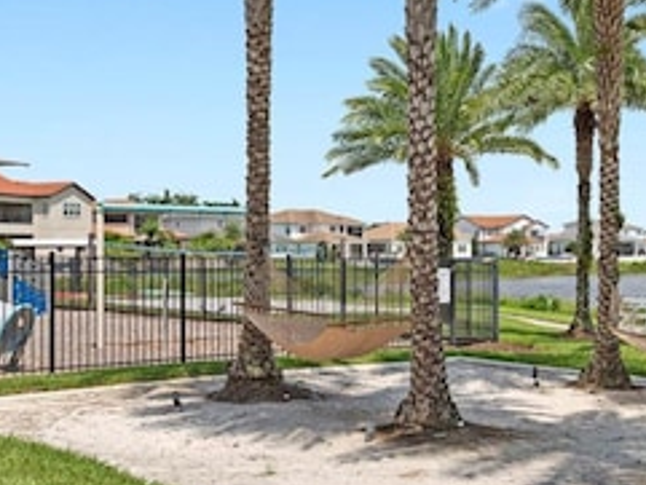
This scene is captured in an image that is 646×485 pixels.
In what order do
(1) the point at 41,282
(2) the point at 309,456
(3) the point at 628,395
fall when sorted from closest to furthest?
(2) the point at 309,456
(3) the point at 628,395
(1) the point at 41,282

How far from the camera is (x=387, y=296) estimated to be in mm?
23199

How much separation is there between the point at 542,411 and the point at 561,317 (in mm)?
20443

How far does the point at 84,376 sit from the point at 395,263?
764 centimetres

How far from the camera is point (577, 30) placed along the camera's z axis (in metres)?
26.3

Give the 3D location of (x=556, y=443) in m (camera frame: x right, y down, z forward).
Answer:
(2.32, 2.00, 10.13)

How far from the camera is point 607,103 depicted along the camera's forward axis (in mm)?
14796

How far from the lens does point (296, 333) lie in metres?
11.5

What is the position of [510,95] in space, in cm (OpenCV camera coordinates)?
(485, -379, 2627)

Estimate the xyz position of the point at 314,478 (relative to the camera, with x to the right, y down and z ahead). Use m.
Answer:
(-0.06, 1.96, 8.64)

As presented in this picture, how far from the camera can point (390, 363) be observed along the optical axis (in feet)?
56.7

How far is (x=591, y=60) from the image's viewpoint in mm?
26233

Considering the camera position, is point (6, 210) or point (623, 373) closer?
point (623, 373)

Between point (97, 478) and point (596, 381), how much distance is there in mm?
8123

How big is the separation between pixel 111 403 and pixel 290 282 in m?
8.95

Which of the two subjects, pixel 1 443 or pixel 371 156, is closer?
pixel 1 443

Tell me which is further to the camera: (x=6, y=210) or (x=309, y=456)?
(x=6, y=210)

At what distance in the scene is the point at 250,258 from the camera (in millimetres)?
12997

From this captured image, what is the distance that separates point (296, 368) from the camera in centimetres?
1638

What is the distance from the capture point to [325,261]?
2146cm

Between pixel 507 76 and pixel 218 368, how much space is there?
1524 centimetres

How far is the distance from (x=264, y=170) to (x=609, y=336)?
5184 mm

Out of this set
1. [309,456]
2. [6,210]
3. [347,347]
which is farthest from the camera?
[6,210]
